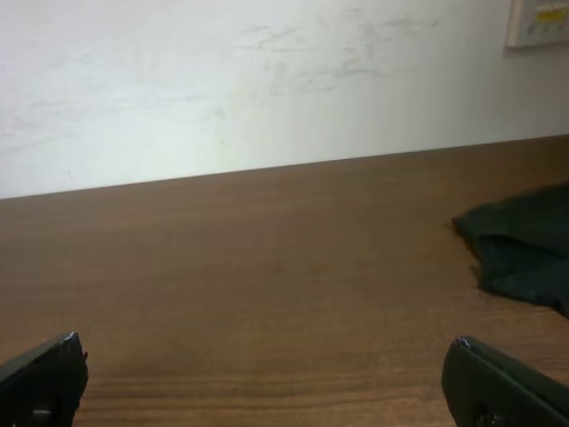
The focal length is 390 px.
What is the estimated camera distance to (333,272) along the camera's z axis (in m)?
0.385

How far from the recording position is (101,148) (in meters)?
0.602

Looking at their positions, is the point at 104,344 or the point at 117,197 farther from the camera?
the point at 117,197

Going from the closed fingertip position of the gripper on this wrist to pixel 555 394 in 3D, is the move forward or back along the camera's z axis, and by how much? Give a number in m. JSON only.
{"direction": "back", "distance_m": 0.028}

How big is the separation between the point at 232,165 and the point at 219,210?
13.0 cm

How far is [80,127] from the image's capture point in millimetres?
585

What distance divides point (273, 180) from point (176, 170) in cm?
16.9

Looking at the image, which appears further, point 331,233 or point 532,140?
point 532,140

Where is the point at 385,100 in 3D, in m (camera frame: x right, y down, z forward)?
(0.152, -0.170, 0.586)

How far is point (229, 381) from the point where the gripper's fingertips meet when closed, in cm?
21.5

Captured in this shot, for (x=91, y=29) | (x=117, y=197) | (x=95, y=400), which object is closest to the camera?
(x=95, y=400)

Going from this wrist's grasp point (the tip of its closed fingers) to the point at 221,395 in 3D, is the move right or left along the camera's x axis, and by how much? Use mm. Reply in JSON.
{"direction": "left", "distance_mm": 41}

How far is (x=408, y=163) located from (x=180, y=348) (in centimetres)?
42.7

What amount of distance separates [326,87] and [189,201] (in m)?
0.263

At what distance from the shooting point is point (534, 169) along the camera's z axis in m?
0.530

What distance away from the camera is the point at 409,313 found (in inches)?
12.92

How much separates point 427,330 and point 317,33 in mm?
417

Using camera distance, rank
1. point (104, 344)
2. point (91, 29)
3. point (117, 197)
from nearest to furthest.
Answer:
point (104, 344), point (91, 29), point (117, 197)

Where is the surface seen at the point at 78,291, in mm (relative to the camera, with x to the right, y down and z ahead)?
(-219, 83, 396)

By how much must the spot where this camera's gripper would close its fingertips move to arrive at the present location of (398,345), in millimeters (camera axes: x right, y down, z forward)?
(93, 68, 207)

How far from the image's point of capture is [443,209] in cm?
46.6

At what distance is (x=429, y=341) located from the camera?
302 millimetres

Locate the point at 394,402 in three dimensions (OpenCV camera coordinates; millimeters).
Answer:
(73, 127, 262)

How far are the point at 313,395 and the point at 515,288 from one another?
7.61 inches

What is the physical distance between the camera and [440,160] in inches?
22.96

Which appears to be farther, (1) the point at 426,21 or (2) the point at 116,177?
(2) the point at 116,177

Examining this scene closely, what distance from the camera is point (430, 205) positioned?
0.475 m
